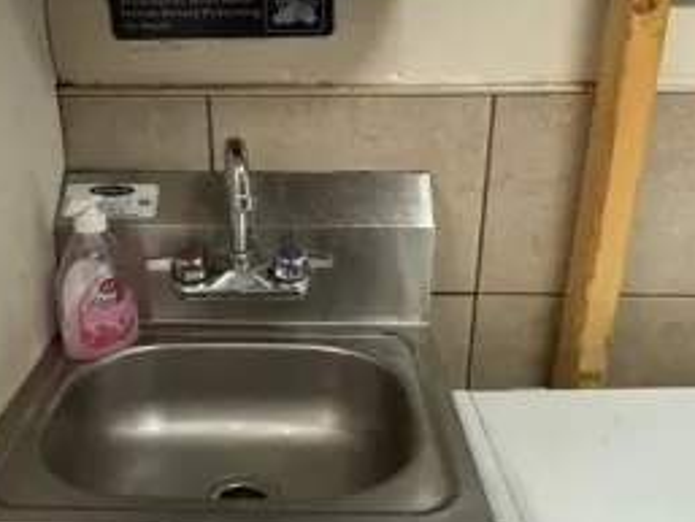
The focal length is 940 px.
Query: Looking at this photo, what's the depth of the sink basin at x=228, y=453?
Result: 92.7 cm
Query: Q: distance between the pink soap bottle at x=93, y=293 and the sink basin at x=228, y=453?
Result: 20.9 cm
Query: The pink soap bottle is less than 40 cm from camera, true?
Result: No
